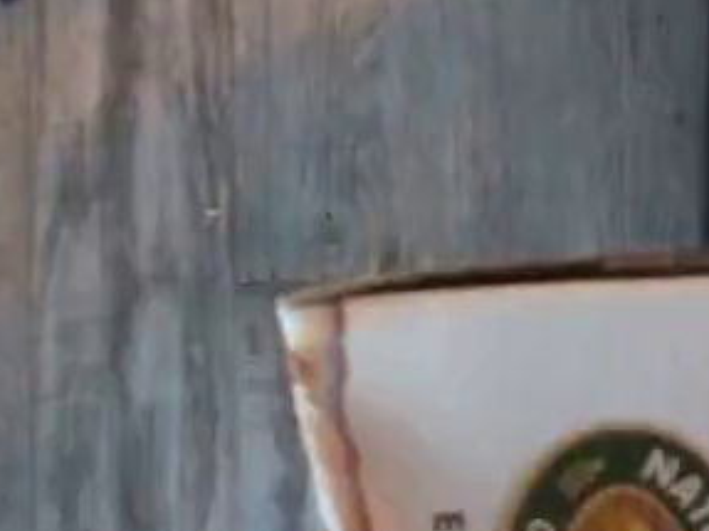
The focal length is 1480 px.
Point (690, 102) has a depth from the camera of 510 millimeters.
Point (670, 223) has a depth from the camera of 507 millimeters.
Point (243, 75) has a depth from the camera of 506 millimeters.
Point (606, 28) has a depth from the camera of 510 millimeters.
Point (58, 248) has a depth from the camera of 503 millimeters.
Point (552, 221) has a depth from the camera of 506 millimeters.
